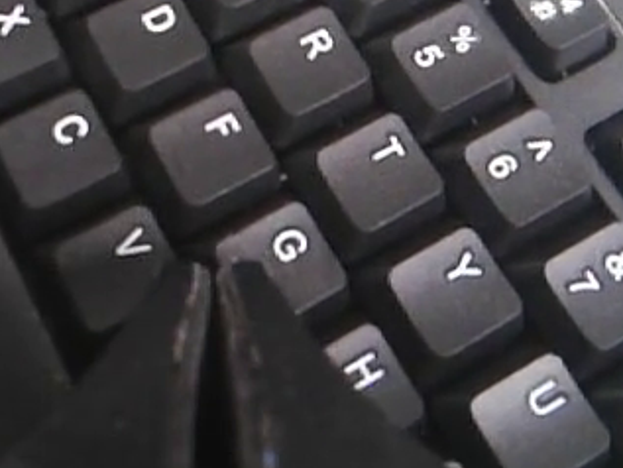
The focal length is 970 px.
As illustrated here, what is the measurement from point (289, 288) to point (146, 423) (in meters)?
0.055

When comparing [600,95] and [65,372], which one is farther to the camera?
[600,95]

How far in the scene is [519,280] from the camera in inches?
5.55

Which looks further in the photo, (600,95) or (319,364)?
(600,95)

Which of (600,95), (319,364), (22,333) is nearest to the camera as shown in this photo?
(319,364)

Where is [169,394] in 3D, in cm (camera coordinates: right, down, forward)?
(-1.2, 1.4, 8.5)

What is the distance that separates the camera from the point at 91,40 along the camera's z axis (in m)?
0.136

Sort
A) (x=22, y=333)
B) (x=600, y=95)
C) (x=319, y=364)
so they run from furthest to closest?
(x=600, y=95), (x=22, y=333), (x=319, y=364)

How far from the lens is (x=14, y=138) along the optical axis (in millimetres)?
131

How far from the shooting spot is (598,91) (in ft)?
0.496

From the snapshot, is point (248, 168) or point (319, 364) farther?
point (248, 168)

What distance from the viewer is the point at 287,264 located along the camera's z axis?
134 millimetres

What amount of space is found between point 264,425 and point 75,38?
0.077 meters

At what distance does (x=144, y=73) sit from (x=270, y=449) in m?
0.074

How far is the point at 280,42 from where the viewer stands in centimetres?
14.1

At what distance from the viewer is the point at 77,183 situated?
0.131 m

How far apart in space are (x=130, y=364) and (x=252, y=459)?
0.063 ft

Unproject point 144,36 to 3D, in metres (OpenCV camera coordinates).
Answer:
(-0.024, -0.029, 0.138)

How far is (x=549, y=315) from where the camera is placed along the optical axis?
140 millimetres

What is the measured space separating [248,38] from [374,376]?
2.00 inches

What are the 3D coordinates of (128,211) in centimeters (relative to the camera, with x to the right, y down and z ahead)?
(-2.5, -0.3, 13.2)

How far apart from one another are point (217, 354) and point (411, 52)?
0.206 ft

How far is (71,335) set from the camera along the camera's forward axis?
0.128m
